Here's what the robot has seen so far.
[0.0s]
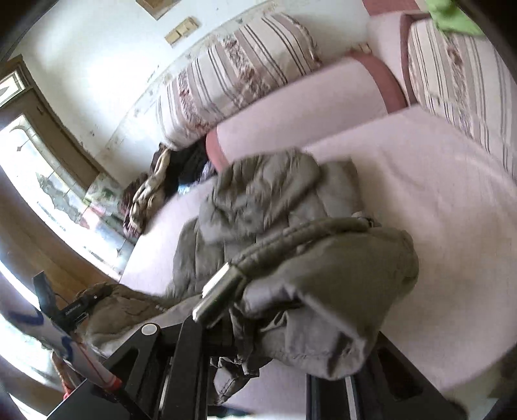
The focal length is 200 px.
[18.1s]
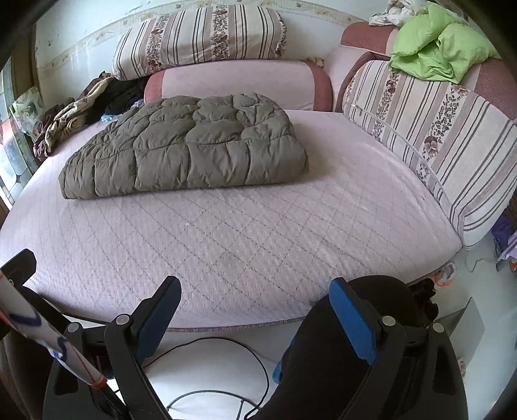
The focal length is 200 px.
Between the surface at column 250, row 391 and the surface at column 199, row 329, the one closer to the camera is the surface at column 199, row 329.
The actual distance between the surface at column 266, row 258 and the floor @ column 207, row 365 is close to 18.1 inches.
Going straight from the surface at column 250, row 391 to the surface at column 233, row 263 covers 18.6 inches.
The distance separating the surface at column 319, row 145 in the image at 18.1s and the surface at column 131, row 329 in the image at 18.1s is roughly 21.4 inches.
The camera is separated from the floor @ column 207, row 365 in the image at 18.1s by 18.4 inches.
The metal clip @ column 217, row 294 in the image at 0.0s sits 2.9 inches from the camera.
